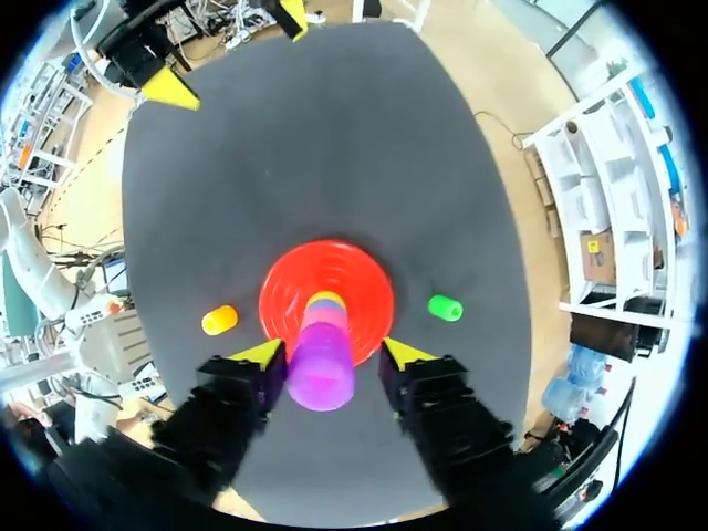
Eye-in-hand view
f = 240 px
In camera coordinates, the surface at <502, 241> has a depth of 30.7cm.
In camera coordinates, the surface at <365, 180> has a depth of 30.7cm.
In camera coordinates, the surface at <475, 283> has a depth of 30.7cm.
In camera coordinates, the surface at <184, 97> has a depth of 8.9cm.
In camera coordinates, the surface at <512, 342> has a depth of 30.6cm.
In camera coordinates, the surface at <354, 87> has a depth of 30.6cm.
